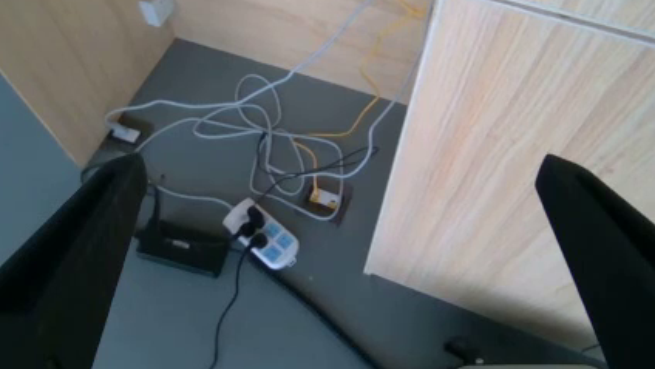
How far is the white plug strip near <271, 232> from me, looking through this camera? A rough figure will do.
In camera coordinates, the white plug strip near <271, 232> has a depth of 106 centimeters.
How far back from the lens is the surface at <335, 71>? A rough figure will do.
The range from the camera to the surface at <335, 71> is 121 centimeters.
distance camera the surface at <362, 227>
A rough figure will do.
From the lens, the surface at <362, 227> is about 109 centimeters away.
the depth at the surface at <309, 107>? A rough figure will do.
The surface at <309, 107> sits 121 centimeters from the camera.
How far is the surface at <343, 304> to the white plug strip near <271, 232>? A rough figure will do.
The vector from the surface at <343, 304> to the white plug strip near <271, 232> has a length of 21 centimeters.
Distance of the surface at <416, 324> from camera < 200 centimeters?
Yes.
